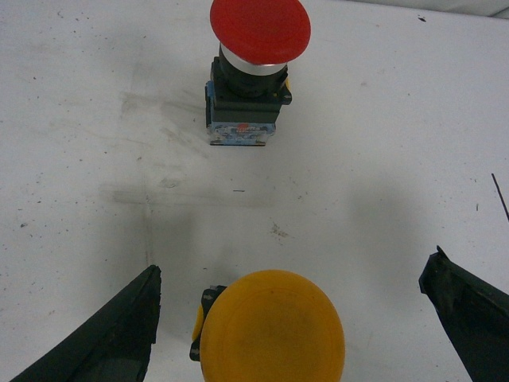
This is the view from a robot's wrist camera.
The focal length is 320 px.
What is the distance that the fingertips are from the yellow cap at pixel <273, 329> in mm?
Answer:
25 mm.
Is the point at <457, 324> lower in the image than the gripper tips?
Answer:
Yes.
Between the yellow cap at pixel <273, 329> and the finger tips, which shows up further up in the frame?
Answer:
The finger tips.
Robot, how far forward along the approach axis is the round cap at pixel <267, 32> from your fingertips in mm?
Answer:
53 mm.
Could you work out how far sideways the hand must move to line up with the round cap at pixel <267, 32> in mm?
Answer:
4 mm to the left.
